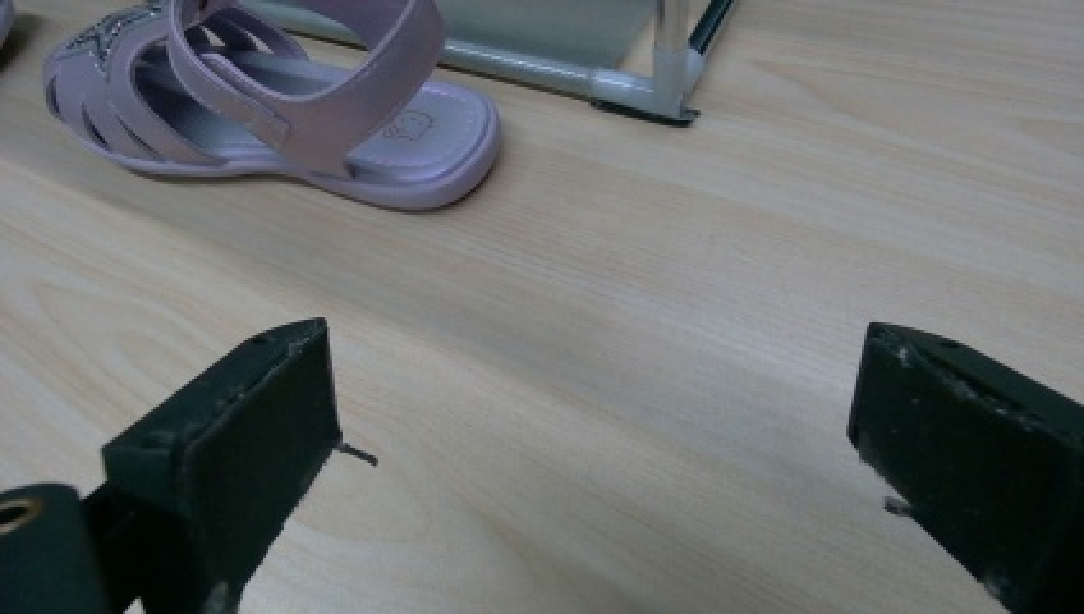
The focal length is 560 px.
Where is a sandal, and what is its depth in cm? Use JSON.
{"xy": [371, 131], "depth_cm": 15.8}
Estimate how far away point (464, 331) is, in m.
0.17
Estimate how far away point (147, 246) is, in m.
0.20
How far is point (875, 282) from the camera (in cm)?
15.7
